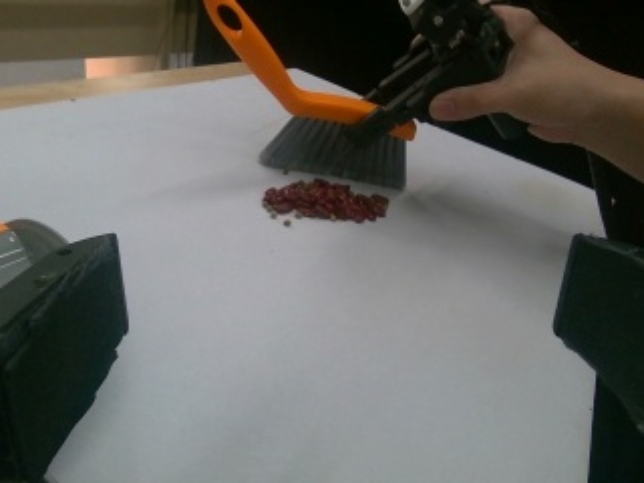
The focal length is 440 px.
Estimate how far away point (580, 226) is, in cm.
45.9
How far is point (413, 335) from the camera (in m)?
0.266
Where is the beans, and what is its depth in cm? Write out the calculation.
Position in the image: (325, 200)
Endpoints: (262, 195), (387, 204)
Size in pixels = sqrt((387 - 262)**2 + (204 - 195)**2) = 125 px
Real size ~ 11.4 cm
Depth = focal length * real size / size in pixels = 440 * 11.4 / 125 = 40.1 cm
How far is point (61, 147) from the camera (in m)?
0.358
